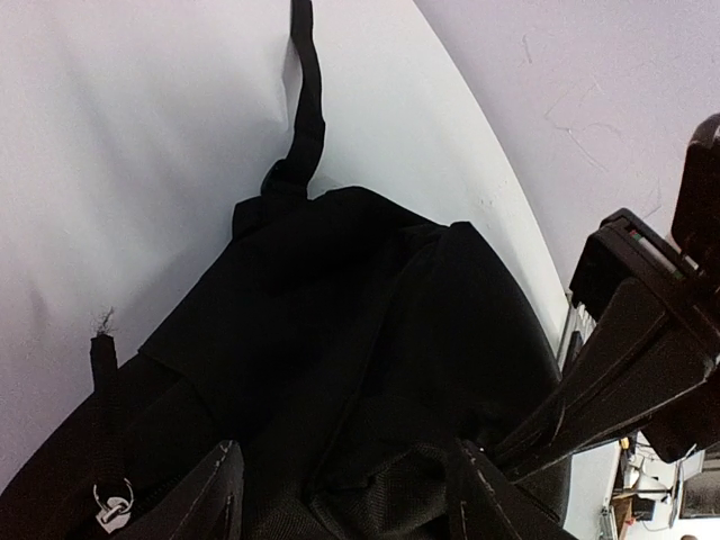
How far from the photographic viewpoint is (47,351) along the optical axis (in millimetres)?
153

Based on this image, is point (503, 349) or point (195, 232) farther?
point (195, 232)

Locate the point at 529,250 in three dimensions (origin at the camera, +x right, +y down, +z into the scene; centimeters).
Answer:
(28.1, -2.0, 55.8)

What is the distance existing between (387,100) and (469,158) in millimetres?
157

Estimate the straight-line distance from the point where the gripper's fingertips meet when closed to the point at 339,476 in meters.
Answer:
0.036

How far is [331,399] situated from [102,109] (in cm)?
21.8

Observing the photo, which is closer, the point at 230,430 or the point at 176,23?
the point at 230,430

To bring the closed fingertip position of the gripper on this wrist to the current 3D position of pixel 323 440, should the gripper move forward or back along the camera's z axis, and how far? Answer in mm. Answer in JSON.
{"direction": "forward", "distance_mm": 36}

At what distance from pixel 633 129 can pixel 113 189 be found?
0.650 metres

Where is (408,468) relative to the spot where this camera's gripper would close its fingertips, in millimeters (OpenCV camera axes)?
(21, 23, 32)

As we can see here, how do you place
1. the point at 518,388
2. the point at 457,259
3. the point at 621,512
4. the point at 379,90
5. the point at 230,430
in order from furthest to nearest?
the point at 621,512
the point at 379,90
the point at 457,259
the point at 518,388
the point at 230,430

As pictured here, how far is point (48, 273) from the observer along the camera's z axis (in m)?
0.162

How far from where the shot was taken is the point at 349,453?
0.416ft

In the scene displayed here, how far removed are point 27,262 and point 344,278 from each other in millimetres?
188

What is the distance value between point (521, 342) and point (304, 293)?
0.123 metres

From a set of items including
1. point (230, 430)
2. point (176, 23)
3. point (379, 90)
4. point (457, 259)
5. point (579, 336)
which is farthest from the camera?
point (579, 336)

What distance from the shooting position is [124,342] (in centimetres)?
18.3

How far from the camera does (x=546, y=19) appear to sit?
1.433ft

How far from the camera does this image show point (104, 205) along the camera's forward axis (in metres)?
0.189

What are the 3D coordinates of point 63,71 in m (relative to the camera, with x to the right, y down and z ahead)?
(-0.185, -0.123, 0.177)

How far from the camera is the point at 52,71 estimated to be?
0.564 ft

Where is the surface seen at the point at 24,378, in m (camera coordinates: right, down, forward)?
(-0.168, 0.059, 0.141)

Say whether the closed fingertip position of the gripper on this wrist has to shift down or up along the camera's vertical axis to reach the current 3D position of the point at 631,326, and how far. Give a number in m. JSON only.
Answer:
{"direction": "up", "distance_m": 0.030}

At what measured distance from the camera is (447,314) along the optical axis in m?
0.180

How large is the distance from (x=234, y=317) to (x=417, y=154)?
29.5 cm

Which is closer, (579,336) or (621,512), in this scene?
(579,336)

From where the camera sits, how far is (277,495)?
0.114m
